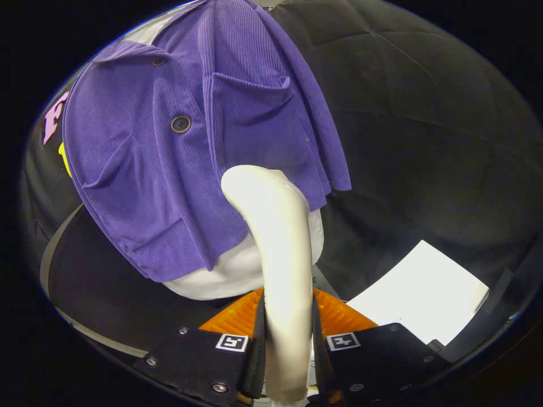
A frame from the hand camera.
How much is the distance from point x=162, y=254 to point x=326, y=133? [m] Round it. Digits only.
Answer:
0.31
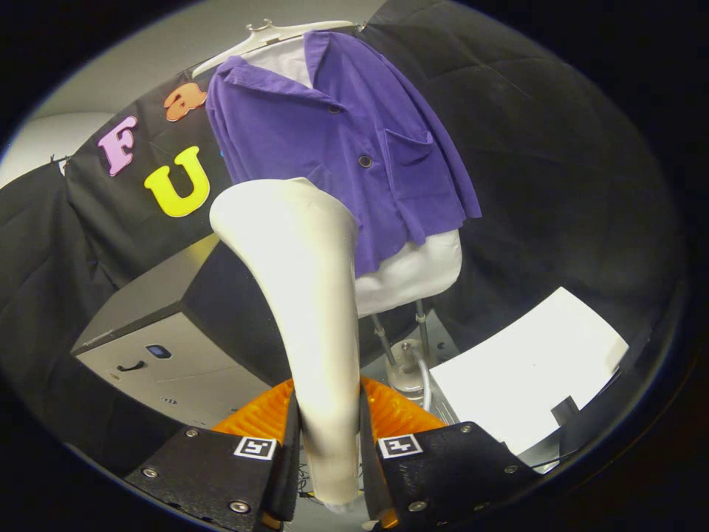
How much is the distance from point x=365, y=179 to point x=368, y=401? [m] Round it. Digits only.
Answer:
0.36
